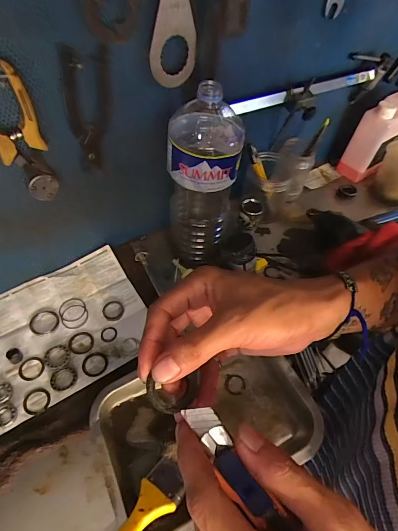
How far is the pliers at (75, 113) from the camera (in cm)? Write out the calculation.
Edges: (81, 55), (87, 167)
True size parallel to the image plane ≈ 14.0 cm
Size in the image = √((87 - 81)² + (167 - 55)²) = 112 px
Focal length ≈ 330 px
Depth = focal length · true size / size in the image = 330 · 14.0 / 112 = 41.2 cm
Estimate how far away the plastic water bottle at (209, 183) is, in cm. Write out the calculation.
Edges: (206, 79), (206, 262)
True size parallel to the image plane ≈ 28.7 cm
Size in the image = 262 - 79 = 183 px
Depth = focal length · true size / size in the image = 330 · 28.7 / 183 = 51.8 cm
